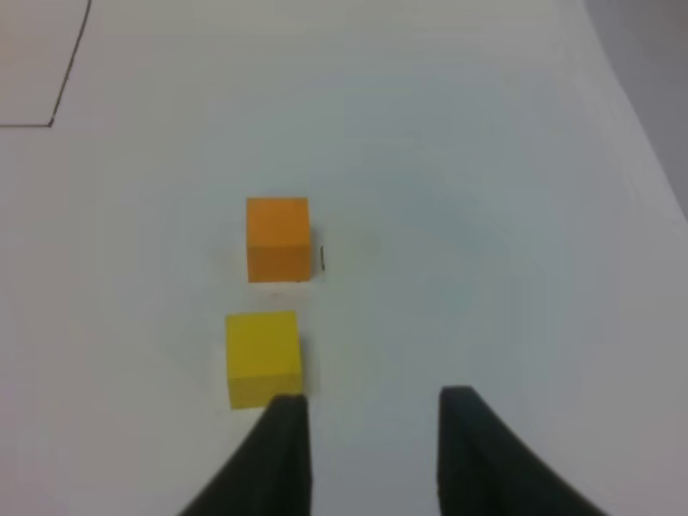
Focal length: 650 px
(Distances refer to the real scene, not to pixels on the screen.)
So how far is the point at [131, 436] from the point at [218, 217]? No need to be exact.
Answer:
16 cm
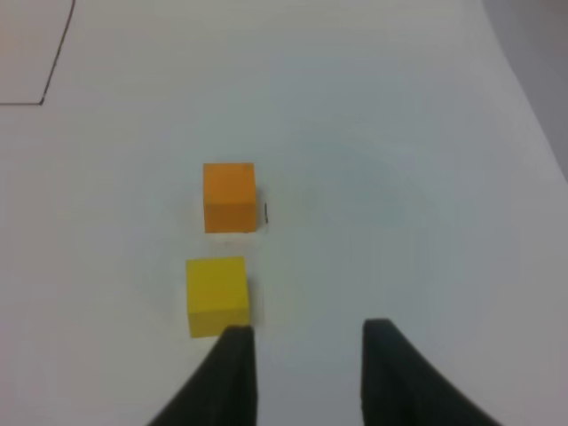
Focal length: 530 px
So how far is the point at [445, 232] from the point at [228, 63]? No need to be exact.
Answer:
28 cm
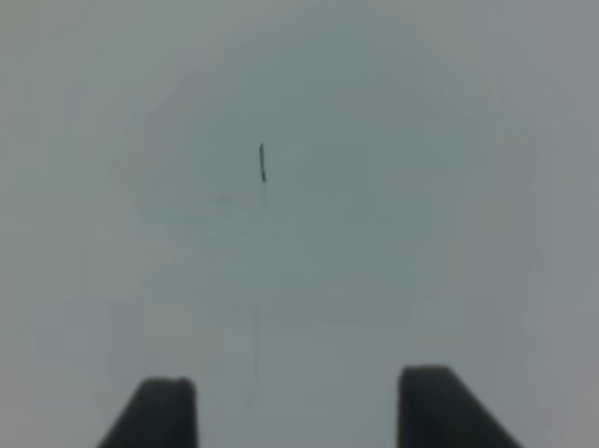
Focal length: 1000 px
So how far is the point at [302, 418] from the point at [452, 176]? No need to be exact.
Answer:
13 cm
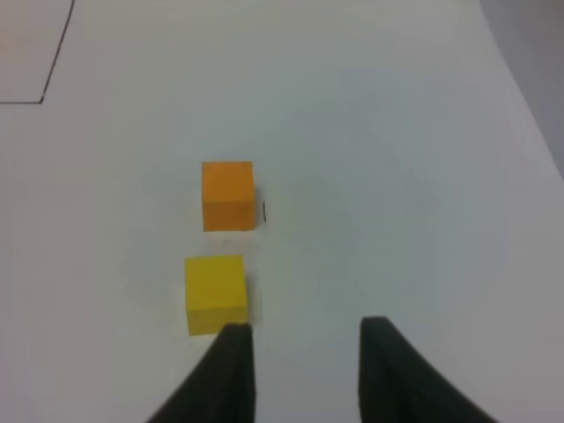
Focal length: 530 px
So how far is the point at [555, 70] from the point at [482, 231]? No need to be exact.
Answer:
20 cm
